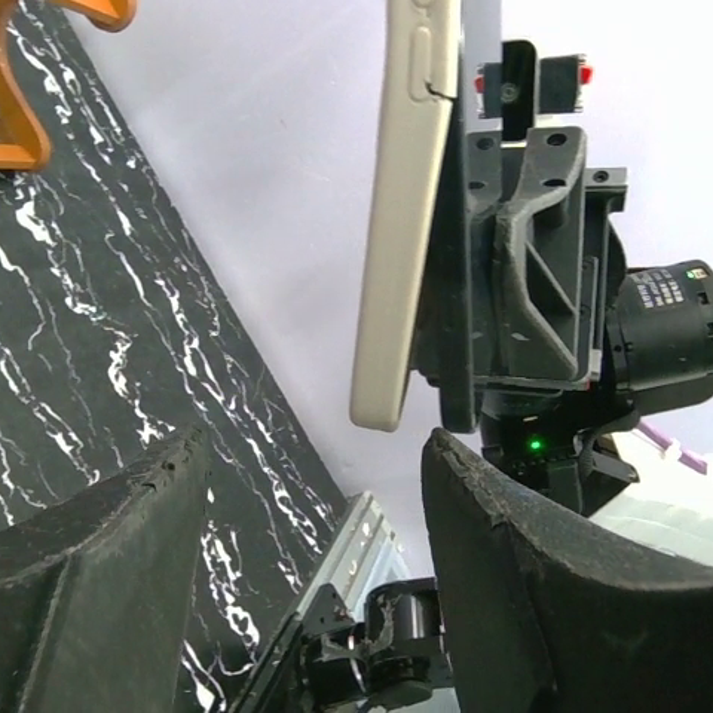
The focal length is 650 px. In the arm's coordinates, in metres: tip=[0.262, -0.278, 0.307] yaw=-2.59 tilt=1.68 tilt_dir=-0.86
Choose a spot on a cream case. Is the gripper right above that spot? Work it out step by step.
Cream case: at (395, 223)
Where the gripper would land: left of the picture
Gap right in the picture ≈ -0.030 m, ignoring height (the point only appears right of the landing spot because of the viewpoint)
Gap up in the picture ≈ 0.013 m
Picture right, in the arm's axes = (cos(yaw), sin(yaw)) = (cos(-2.59), sin(-2.59)) = (-0.852, -0.524)
Picture up, in the arm's axes = (-sin(yaw), cos(yaw)) = (0.524, -0.852)
Move = gap right · picture right + gap up · picture up = -0.030 · (-0.852, -0.524) + 0.013 · (0.524, -0.852) = (0.032, 0.005) m
Target = tip + move = (0.262, -0.278) + (0.032, 0.005) = (0.294, -0.273) m
Length of the move = √(0.032² + 0.005²) = 0.032 m
Lined up (within 0.02 m)? 0.032 ≥ 0.02, so no
